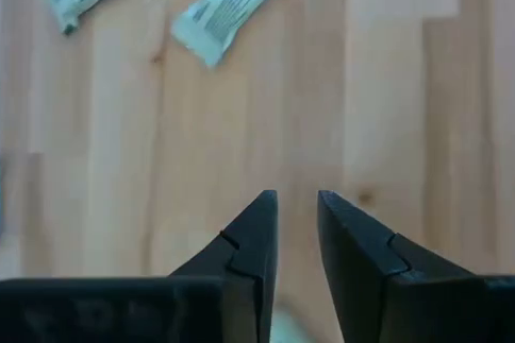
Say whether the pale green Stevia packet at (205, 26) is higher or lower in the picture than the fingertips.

In the picture, the pale green Stevia packet at (205, 26) appears higher than the fingertips.

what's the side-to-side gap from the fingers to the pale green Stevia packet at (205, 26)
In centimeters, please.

The off-center distance of the pale green Stevia packet at (205, 26) from the gripper centerline is 4.1 cm left.

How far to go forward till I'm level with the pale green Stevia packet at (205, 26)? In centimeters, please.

For the fingertips to be even with the pale green Stevia packet at (205, 26), the arm must advance 7.5 cm.

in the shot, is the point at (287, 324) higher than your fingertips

No.

